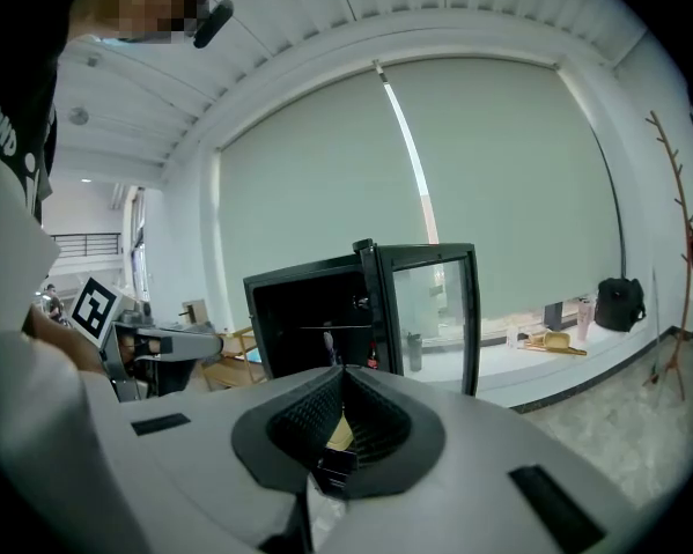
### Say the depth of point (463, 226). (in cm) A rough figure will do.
About 87cm.

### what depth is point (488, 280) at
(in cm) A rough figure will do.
About 85cm.

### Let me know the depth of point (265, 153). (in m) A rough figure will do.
About 1.23m.

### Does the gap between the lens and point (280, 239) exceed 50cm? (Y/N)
Y.

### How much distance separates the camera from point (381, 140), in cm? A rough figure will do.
About 96cm.

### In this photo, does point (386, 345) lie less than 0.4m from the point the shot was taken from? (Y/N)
Y.

